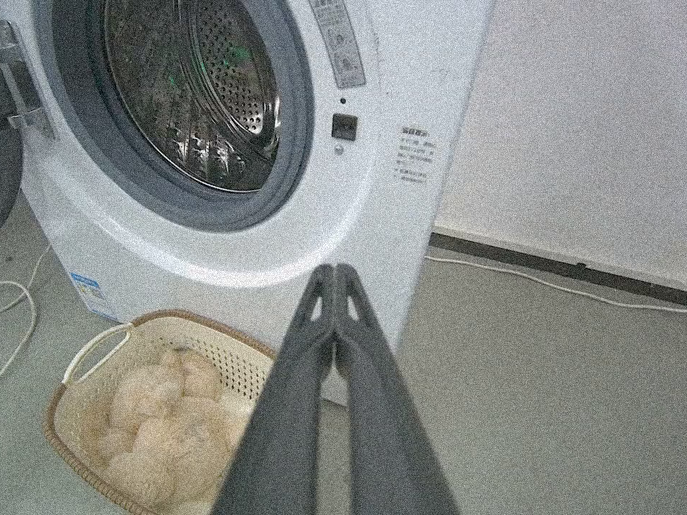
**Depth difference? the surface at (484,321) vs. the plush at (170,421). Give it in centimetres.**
34.2cm

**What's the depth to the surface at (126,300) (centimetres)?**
60.6cm

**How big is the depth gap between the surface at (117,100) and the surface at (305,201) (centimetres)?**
8.6cm

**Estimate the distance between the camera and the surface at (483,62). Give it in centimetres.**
68.9cm

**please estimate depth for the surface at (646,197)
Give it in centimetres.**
74.8cm

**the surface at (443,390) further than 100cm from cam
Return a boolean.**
false

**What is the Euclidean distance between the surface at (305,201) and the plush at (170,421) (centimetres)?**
35.0cm

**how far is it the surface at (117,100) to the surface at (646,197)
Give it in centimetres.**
100.0cm

